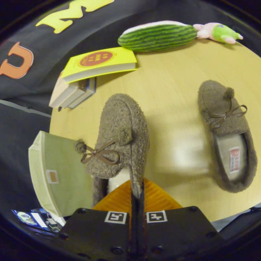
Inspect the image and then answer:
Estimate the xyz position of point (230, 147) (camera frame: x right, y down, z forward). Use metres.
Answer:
(0.178, 0.035, 0.149)

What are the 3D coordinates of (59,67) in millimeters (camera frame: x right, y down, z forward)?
(-435, -441, 504)

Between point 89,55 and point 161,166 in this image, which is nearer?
point 161,166

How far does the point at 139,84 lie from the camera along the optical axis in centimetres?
34.6

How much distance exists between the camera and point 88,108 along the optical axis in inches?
17.63

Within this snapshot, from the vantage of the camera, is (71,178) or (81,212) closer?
(81,212)

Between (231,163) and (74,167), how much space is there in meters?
0.382

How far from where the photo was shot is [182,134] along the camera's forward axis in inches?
9.40

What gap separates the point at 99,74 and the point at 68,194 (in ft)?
1.453

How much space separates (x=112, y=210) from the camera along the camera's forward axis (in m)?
0.072

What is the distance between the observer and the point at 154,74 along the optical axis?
1.082 feet

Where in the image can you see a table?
(220, 105)

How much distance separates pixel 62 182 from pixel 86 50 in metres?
0.695

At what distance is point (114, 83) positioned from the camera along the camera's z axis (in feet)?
1.339

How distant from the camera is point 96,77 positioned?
488 mm

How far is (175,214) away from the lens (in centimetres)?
5.5

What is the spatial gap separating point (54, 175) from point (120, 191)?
224 millimetres

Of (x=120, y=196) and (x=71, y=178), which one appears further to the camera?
(x=71, y=178)
